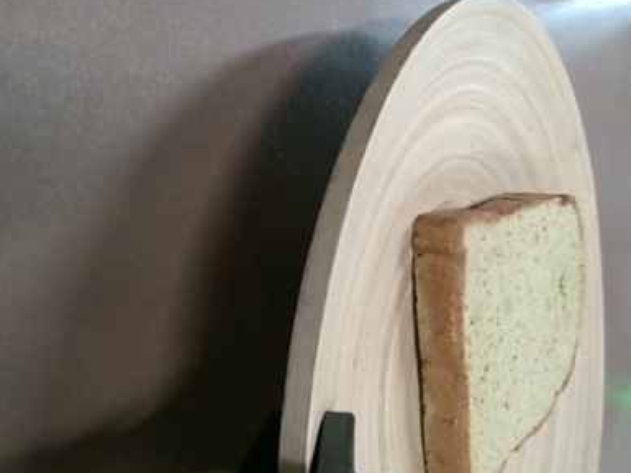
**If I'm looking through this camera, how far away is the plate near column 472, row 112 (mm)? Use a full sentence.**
In camera coordinates, the plate near column 472, row 112 has a depth of 245 mm.

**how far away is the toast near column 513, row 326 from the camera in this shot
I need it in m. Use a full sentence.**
Looking through the camera, the toast near column 513, row 326 is about 0.256 m away.

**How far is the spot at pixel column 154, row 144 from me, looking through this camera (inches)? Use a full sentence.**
Looking through the camera, the spot at pixel column 154, row 144 is about 6.2 in away.

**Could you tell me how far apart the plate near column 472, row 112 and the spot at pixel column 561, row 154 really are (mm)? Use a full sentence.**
The actual distance between the plate near column 472, row 112 and the spot at pixel column 561, row 154 is close to 96 mm.

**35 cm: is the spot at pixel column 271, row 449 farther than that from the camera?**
no

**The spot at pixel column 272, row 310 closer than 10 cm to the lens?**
no

